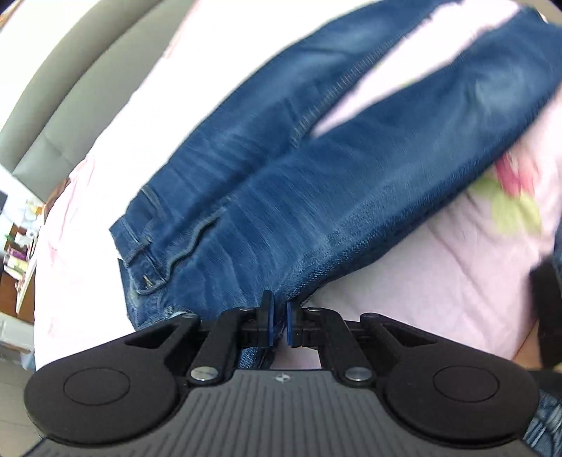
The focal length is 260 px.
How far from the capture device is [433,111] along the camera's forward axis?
239 mm

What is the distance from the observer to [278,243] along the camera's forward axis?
0.26m

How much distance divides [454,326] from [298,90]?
33.7 centimetres

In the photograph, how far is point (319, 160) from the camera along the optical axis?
0.867 ft

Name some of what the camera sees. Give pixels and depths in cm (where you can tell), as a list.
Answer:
- pink bed cover (421, 281): 19.2 cm
- grey headboard (46, 105)

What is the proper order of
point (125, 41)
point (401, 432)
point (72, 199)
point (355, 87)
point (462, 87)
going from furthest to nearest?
point (125, 41) > point (72, 199) > point (355, 87) > point (462, 87) > point (401, 432)

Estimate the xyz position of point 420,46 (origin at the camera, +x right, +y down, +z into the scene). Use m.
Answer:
(0.221, -0.303, 0.298)

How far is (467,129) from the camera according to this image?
21.0 cm

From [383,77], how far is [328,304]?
30.5 centimetres

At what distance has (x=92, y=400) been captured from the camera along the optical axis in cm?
4.0

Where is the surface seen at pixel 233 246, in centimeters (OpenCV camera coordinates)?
(-5.2, 1.3, 27.2)

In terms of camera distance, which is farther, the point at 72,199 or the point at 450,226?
the point at 72,199

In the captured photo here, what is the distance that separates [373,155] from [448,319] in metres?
0.17

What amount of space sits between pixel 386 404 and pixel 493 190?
9.30 inches

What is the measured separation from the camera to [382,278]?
0.666 ft

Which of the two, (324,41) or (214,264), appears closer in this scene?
(214,264)

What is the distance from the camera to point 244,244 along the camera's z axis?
0.881 feet

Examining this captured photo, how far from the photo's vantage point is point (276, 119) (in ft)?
1.05
